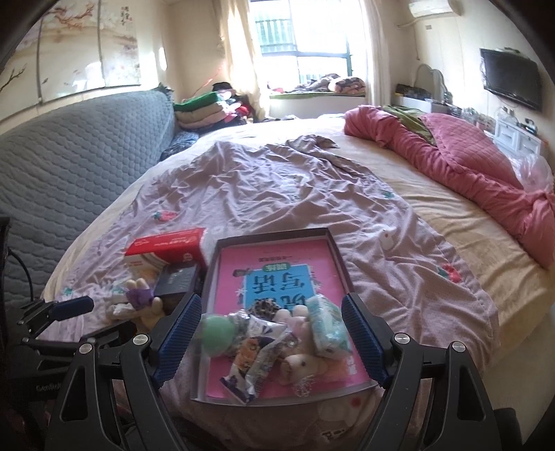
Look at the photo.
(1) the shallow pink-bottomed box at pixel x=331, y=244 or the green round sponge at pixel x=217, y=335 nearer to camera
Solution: The green round sponge
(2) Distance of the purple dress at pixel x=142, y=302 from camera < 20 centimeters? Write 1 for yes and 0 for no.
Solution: 0
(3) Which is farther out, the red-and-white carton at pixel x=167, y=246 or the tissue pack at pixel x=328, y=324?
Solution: The red-and-white carton
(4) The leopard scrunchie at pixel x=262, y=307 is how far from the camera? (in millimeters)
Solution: Approximately 296 millimeters
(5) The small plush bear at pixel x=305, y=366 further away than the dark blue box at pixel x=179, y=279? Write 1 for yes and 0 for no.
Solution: 0
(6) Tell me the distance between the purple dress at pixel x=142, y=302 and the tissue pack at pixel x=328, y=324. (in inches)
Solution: Approximately 10.6 inches
